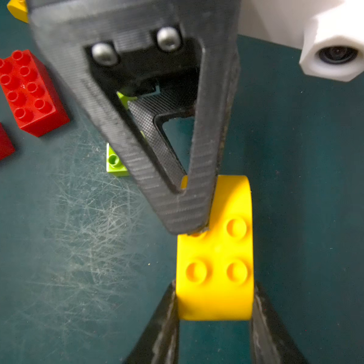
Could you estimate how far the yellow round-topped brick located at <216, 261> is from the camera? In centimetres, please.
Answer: That's 8.6 centimetres.
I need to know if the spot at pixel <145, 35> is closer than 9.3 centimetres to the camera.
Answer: yes
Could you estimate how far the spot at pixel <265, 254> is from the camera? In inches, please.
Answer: The camera is 7.0 inches from the spot at pixel <265, 254>.
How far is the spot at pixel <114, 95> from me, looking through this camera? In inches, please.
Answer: The depth is 3.1 inches.
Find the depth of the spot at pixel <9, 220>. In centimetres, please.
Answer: Depth: 19.8 centimetres.
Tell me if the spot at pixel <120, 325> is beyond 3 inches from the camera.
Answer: yes
